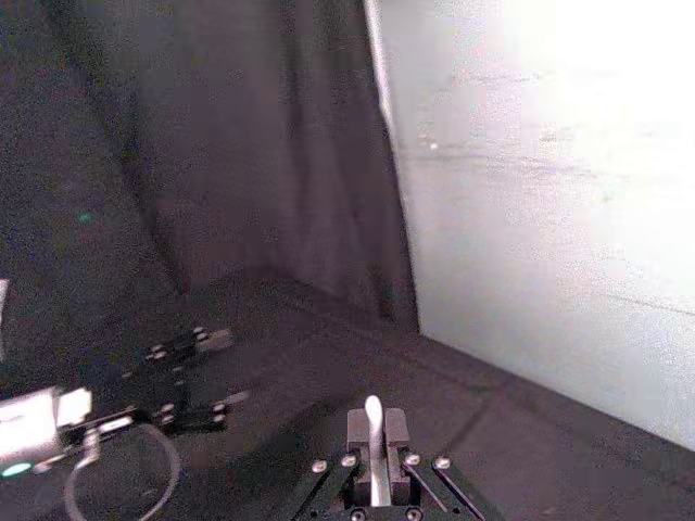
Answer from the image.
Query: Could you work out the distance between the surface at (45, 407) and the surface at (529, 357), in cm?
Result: I'd say 78 centimetres.
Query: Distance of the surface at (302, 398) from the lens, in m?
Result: Estimated at 0.51 metres.
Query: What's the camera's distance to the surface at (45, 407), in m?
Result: 0.34 metres from the camera.
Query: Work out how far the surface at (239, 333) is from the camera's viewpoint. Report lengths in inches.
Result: About 26 inches.
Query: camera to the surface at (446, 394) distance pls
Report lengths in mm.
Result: Looks like 469 millimetres.
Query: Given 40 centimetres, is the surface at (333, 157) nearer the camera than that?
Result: no
